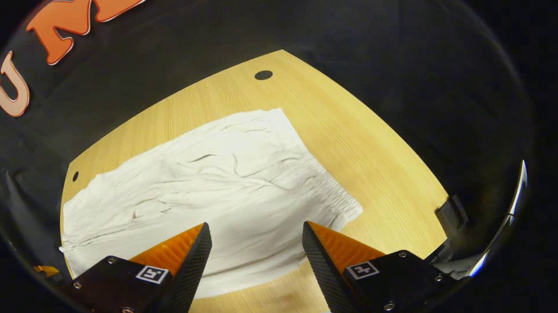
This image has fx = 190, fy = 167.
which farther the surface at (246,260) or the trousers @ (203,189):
trousers @ (203,189)
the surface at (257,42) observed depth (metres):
0.501
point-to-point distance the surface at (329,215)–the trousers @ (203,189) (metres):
0.218
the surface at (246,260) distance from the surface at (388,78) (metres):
0.821
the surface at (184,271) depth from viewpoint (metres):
0.074
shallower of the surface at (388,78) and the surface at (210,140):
surface at (210,140)
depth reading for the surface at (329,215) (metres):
0.261
